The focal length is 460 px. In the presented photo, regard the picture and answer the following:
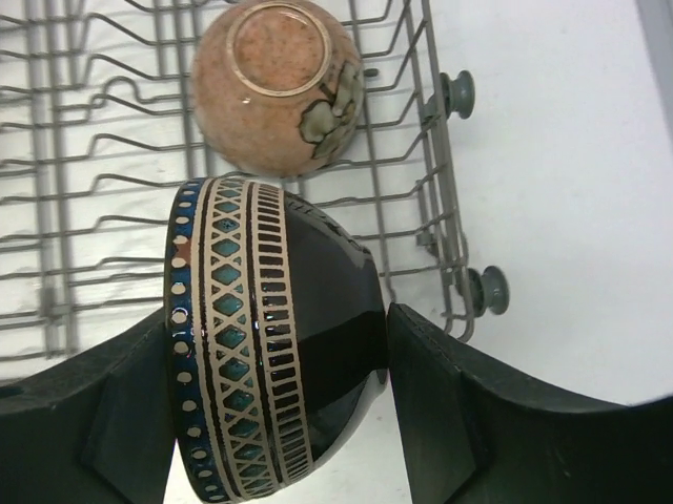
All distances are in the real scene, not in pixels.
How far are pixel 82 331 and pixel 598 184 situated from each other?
422 mm

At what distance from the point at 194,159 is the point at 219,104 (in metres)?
0.066

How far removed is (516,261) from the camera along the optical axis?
37.1 cm

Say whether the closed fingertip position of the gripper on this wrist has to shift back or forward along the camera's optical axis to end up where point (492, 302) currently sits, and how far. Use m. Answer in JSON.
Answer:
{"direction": "forward", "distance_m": 0.125}

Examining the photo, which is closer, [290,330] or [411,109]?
[290,330]

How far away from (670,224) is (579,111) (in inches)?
4.58

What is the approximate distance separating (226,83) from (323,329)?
0.754 feet

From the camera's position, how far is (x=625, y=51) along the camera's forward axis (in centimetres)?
39.8

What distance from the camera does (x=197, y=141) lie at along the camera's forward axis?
350 mm

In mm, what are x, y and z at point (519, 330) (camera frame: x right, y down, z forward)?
(142, 61, 367)

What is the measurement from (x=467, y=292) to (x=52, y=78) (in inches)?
13.64

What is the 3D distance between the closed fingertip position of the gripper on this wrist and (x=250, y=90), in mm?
187

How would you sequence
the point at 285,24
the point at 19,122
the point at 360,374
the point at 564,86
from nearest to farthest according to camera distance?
the point at 360,374, the point at 285,24, the point at 19,122, the point at 564,86

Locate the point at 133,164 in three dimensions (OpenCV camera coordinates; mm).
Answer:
(-159, -69, 343)

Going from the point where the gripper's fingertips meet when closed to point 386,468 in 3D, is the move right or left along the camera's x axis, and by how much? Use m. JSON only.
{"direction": "right", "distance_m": 0.024}

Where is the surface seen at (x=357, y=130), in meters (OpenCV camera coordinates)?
(0.016, -0.096, 0.365)

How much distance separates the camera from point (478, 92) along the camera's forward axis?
38.0 centimetres

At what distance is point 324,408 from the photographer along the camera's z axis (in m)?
0.113

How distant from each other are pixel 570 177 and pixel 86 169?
0.385m

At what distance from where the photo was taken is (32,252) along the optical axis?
327 mm

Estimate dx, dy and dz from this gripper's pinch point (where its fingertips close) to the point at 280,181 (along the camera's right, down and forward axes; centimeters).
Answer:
(-2.9, -7.4, 20.7)

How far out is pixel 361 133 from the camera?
1.199ft

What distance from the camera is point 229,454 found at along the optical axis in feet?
0.351

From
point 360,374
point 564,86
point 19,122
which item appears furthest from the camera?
point 564,86

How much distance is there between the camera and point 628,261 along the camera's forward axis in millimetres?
382

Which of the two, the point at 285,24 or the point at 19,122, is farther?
the point at 19,122

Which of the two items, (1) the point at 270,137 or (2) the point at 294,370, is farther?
(1) the point at 270,137
